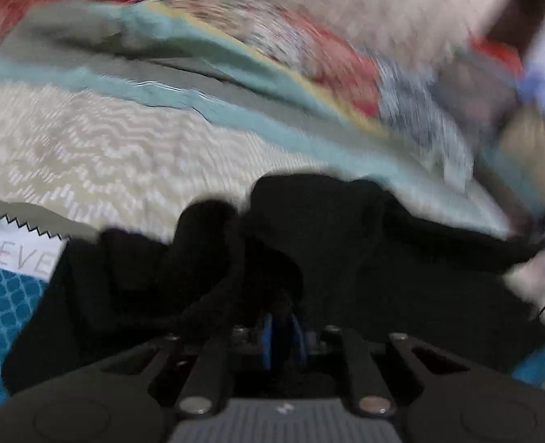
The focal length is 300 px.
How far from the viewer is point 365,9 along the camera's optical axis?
43.71 inches

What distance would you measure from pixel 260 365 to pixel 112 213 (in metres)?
0.187

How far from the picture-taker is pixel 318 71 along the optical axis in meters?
0.638

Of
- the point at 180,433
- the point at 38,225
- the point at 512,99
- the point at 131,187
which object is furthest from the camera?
the point at 512,99

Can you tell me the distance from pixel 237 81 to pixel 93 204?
1.454 ft

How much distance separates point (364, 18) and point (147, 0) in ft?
3.325

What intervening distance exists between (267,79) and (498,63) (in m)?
1.187

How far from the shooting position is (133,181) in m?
0.256

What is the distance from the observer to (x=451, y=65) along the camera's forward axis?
120.9 centimetres

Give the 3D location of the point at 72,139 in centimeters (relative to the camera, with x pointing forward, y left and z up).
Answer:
(26.6, 21.5, 9.1)

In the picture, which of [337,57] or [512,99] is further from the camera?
[512,99]

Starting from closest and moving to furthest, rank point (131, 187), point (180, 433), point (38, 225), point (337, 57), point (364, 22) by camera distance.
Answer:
1. point (180, 433)
2. point (38, 225)
3. point (131, 187)
4. point (337, 57)
5. point (364, 22)

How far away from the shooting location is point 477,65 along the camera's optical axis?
1.053m

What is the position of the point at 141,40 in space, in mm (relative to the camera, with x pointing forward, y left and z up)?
(491, 266, 368)

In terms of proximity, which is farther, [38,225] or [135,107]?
[135,107]

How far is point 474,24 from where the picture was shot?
3.803ft

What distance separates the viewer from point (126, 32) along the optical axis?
47.7cm

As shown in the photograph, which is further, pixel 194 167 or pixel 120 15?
pixel 120 15

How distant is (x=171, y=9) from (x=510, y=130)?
3.856 ft

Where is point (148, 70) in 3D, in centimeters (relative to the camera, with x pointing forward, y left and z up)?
(49.5, 23.8, 29.1)

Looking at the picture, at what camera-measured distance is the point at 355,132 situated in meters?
0.644

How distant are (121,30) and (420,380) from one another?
69.0 centimetres

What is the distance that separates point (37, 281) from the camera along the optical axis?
0.150m
